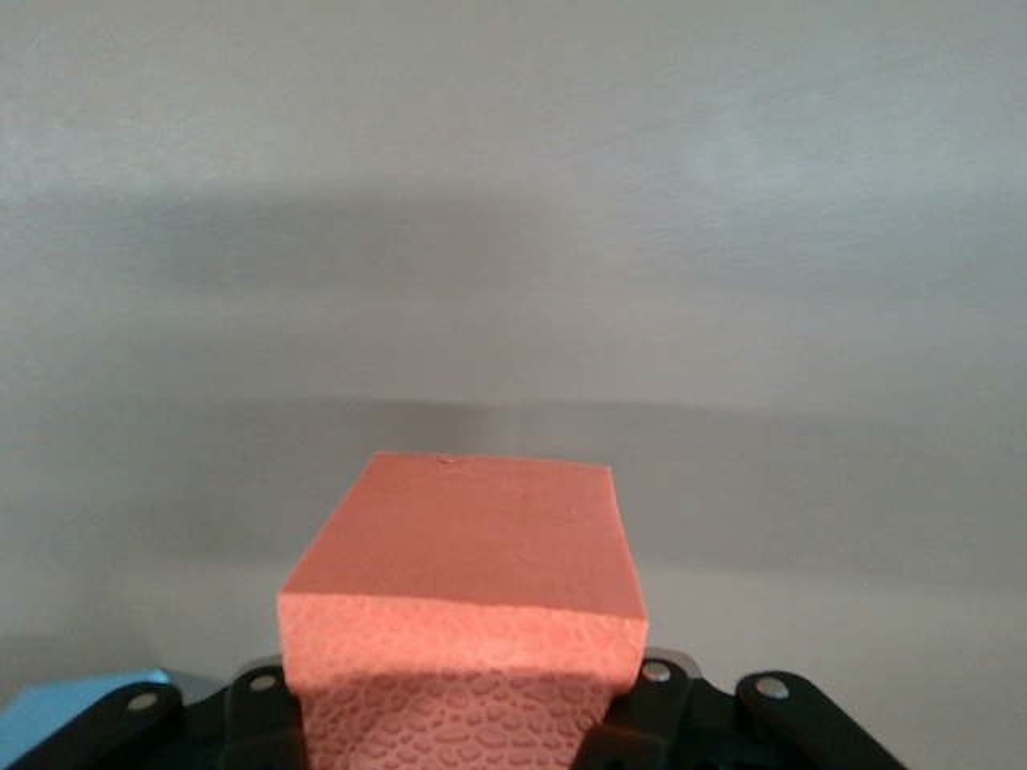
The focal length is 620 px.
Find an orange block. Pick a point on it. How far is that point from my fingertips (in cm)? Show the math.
Where the fingertips would meet: pixel (476, 613), depth ≈ 16.4 cm
Orange block: pixel (461, 613), depth ≈ 9.8 cm
Forward = object depth - fingertip depth = 9.8 - 16.4 = -6.6 cm
Right of the fingertips ≈ 0.2 cm
Down from the fingertips ≈ -2.4 cm
Distance = √(forward² + right² + down²) = √((-6.6)² + 0.2² + (-2.4)²) = 7.0 cm
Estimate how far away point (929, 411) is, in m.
0.219
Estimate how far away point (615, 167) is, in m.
0.198
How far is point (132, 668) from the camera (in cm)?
25.1
